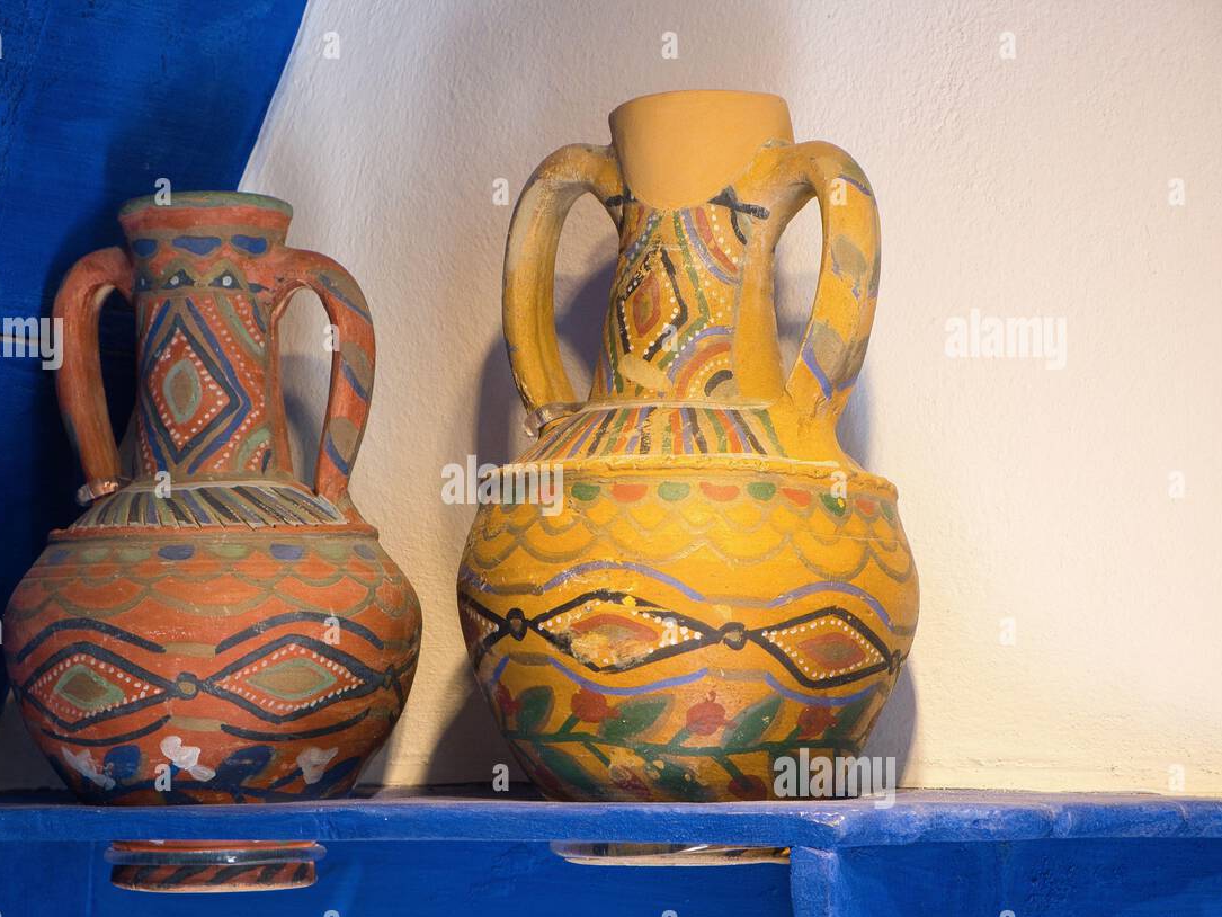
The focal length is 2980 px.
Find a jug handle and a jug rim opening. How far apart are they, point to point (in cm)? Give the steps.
Jug handle: at (541, 264), depth ≈ 140.7 cm
Jug rim opening: at (703, 94), depth ≈ 135.8 cm
Offset across the image ≈ 10.4 cm
Depth offset = 140.7 − 135.8 = 4.9 cm
Straight-line distance = √(offset across the image² + depth offset²) = √(10.4² + 4.9²) = 11.5 cm
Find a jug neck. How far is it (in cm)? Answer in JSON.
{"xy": [693, 252], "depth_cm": 135.1}
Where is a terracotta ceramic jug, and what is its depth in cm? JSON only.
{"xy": [693, 479], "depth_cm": 129.1}
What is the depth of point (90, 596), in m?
1.337
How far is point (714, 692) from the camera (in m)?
1.283
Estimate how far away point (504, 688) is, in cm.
133.5
